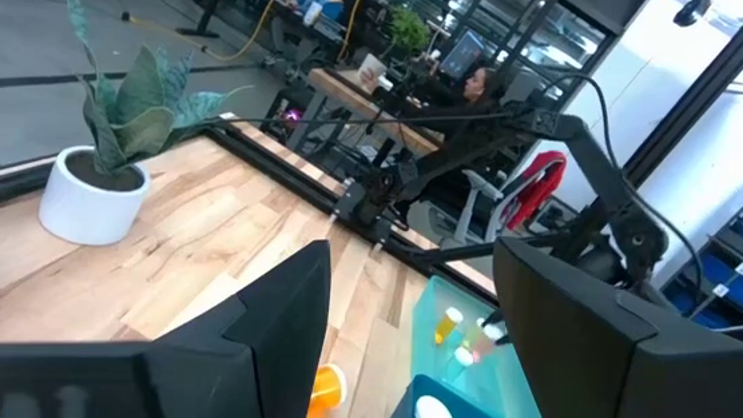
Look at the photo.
Question: For this image, determine the depth of the potted plant at column 142, row 116. [inches]
Answer: 16.1 in

Question: Which way, and how far, should the hand shift sideways to be centered on the potted plant at column 142, row 116 in inches?
Answer: 9.0 in to the left

